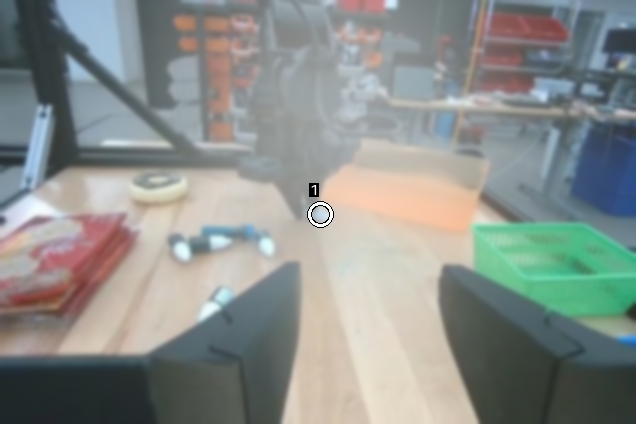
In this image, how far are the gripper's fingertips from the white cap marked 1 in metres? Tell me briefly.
Right now, the white cap marked 1 is 0.448 m from the gripper tips.
